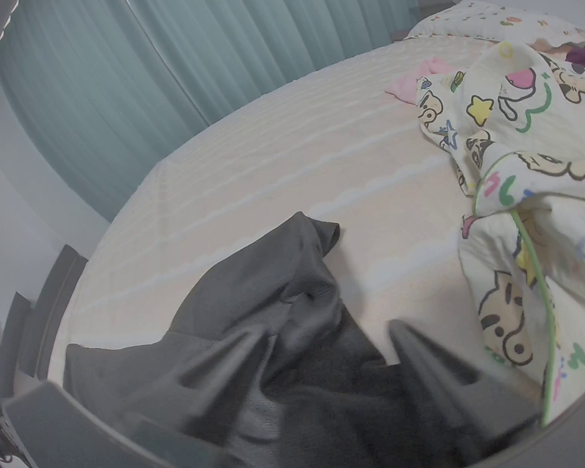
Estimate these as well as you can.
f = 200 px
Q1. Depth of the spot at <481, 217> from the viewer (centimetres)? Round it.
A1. approx. 7 cm

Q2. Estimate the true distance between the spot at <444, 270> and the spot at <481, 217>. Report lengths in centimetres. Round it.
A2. approx. 4 cm

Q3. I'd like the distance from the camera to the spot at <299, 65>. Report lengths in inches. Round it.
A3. approx. 39 in

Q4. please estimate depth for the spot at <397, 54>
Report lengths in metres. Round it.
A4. approx. 0.45 m

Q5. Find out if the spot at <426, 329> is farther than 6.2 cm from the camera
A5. yes

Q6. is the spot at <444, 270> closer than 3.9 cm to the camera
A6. no

